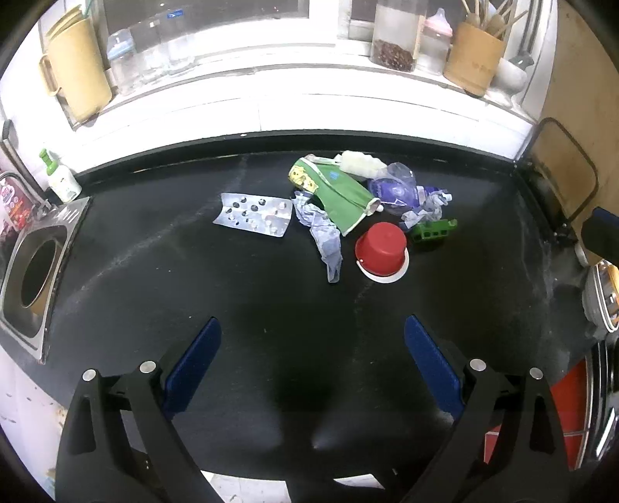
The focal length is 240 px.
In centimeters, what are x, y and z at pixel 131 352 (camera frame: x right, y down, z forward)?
(-24.0, 13.6, 23.0)

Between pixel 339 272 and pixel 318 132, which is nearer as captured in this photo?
pixel 339 272

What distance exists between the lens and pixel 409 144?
0.41 m

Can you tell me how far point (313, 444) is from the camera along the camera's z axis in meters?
0.20

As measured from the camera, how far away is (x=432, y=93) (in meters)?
0.32

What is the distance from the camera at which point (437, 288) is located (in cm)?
29.2

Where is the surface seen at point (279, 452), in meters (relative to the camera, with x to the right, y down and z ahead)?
(-0.034, 0.220, 0.188)

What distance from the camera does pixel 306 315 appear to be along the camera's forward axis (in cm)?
27.3

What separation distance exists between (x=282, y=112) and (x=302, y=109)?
0.04 metres

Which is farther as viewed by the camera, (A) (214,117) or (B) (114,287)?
(A) (214,117)

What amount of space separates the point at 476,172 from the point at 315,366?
1.728 ft

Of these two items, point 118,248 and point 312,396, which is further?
point 118,248

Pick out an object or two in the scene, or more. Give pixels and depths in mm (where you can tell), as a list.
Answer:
- sink (33, 277)
- blister pack (253, 219): 335 mm
- red cup (382, 250): 270 mm
- black table (155, 271): 293 mm
- green carton (341, 197): 317 mm

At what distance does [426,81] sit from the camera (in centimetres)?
30.2

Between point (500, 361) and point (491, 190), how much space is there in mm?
367

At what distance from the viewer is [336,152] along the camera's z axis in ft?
1.40

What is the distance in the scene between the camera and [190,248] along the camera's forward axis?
0.31 m

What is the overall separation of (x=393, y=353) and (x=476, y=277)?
18.4cm
